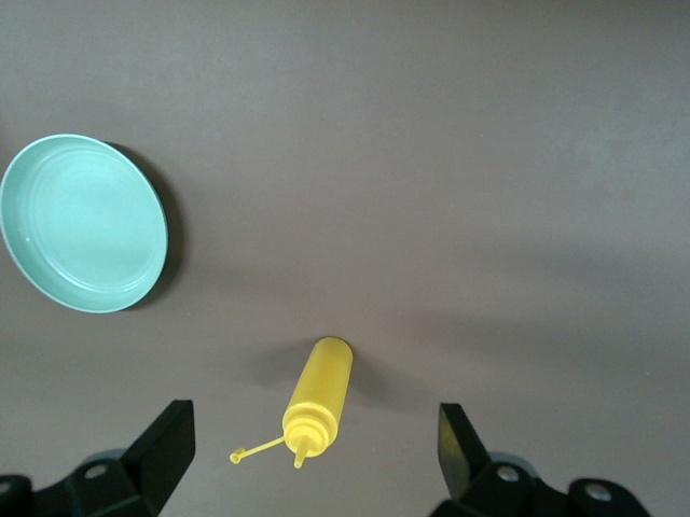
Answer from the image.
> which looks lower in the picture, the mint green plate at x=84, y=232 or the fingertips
the fingertips
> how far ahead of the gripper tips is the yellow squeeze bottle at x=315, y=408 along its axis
18 cm
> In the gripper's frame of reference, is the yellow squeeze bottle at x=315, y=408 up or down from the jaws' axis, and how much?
8 cm down
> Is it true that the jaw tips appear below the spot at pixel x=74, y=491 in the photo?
no
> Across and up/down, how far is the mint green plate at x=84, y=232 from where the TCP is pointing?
29 cm left / 6 cm up
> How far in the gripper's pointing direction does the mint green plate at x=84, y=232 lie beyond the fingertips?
33 cm
